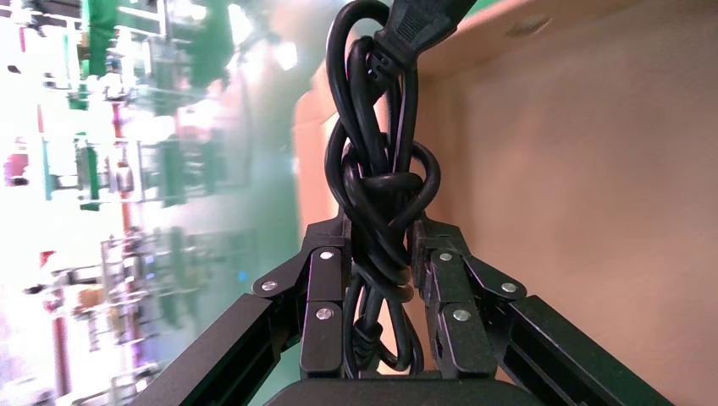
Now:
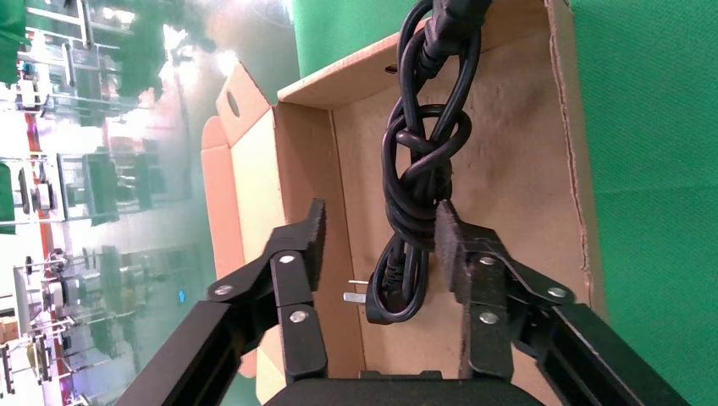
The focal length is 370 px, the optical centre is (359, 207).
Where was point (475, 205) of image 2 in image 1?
[609, 159]
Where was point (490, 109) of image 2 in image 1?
[637, 51]
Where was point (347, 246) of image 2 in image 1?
[449, 209]
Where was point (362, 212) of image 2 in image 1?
[468, 173]
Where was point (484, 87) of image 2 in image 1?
[630, 27]
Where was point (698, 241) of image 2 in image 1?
out of view
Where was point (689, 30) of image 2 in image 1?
out of view
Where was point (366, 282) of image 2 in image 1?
hidden
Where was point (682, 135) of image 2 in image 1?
out of view
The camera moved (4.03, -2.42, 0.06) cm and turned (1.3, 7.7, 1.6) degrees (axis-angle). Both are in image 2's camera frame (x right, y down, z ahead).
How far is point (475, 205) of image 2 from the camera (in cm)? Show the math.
Match in image 1: (609, 159)
Lens distortion: small
Corrected for the turn = (609, 159) rotated by (-1.3, -7.7, -1.6) degrees = (541, 165)
Parallax in x = 541 - 475 = 66 px
Pixels from centre = 541 - 359 = 182 px
Depth = (focal length × move right - pixels from centre × move ahead) / parallax = (370 × 4.03 - 182 × 0.06) / 66 = (1491.1 - 10.92) / 66 = 1480.18 / 66 = 22.4 cm
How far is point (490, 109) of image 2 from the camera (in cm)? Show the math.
Match in image 1: (637, 51)
Lens distortion: small
Corrected for the turn = (637, 51) rotated by (-1.3, -7.7, -1.6) degrees = (560, 67)
Parallax in x = 560 - 490 = 70 px
Pixels from centre = 560 - 359 = 201 px
Depth = (focal length × move right - pixels from centre × move ahead) / parallax = (370 × 4.03 - 201 × 0.06) / 70 = (1491.1 - 12.06) / 70 = 1479.04 / 70 = 21.1 cm
